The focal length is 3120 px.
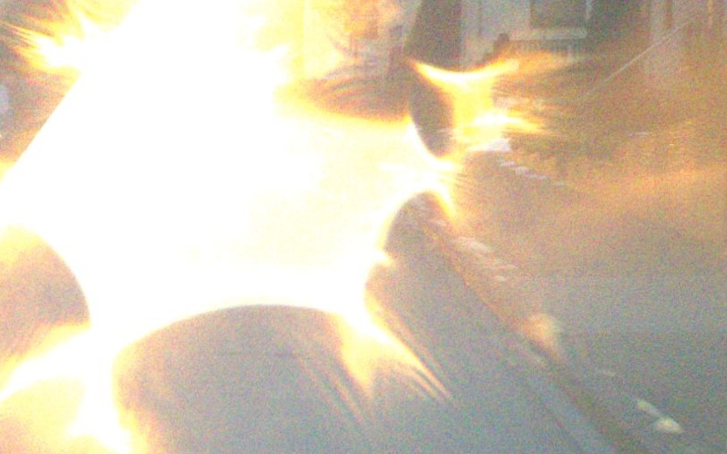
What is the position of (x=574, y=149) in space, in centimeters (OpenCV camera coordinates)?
(300, -110, 4439)

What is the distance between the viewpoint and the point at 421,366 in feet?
55.4

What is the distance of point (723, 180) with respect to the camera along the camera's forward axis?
27198 millimetres

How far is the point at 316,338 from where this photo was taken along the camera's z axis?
18.3 metres

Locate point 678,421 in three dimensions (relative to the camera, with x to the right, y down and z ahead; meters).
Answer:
(1.32, 0.81, 13.13)

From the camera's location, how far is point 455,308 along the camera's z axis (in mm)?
20995

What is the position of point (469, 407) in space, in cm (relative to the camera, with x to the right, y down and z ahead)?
(49, 82, 1441)

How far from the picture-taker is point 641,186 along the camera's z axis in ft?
112

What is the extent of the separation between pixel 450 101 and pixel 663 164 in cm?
3736

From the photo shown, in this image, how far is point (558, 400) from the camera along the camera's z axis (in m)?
14.9

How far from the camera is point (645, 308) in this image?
1970 cm

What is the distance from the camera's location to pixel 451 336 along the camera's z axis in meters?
18.7

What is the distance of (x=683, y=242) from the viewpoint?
2715cm
